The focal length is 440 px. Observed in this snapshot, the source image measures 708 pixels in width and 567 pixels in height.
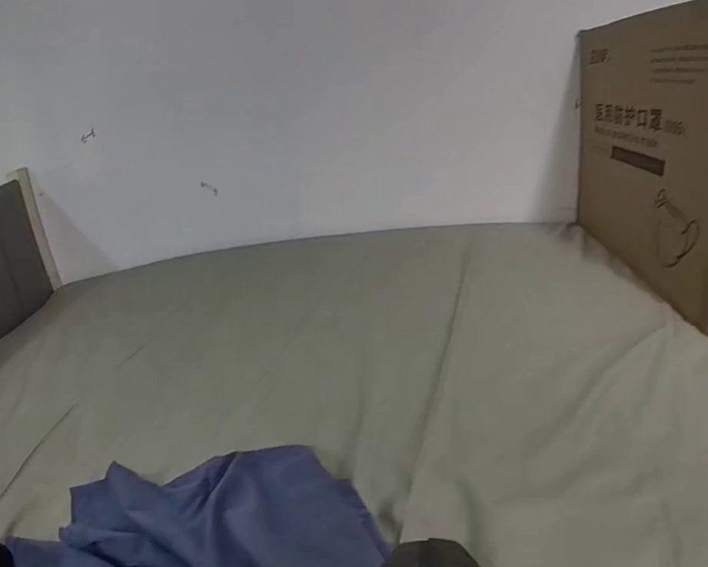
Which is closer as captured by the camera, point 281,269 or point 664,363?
point 664,363

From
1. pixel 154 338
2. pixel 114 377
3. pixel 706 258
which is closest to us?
pixel 706 258

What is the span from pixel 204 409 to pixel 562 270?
0.634 metres

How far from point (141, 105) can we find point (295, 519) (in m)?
1.090

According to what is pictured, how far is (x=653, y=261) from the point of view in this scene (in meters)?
0.645

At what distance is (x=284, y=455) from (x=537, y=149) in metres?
0.937

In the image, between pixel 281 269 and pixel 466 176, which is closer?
pixel 281 269

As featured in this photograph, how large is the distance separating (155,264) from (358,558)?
3.472ft

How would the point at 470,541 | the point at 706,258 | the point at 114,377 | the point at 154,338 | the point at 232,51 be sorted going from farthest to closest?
the point at 232,51 > the point at 154,338 > the point at 114,377 > the point at 706,258 > the point at 470,541

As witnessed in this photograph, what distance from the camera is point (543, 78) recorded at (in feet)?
3.015

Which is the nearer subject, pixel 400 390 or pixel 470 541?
pixel 470 541

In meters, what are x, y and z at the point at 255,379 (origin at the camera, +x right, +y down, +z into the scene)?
(-0.124, 0.116, 0.529)

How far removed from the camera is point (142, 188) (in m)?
1.097

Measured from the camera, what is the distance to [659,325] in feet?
1.711

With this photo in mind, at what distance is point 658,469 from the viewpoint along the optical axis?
0.976 feet

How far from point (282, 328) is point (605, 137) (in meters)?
0.769

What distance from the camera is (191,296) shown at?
84.1 centimetres

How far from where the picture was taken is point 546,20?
86.1 cm

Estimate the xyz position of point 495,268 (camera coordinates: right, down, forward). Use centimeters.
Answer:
(25.3, -3.1, 76.3)

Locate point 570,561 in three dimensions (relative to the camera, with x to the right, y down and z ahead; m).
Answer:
(0.152, 0.197, 0.241)

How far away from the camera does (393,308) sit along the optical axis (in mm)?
659

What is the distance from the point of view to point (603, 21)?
32.99 inches

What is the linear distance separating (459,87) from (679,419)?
85.5 centimetres
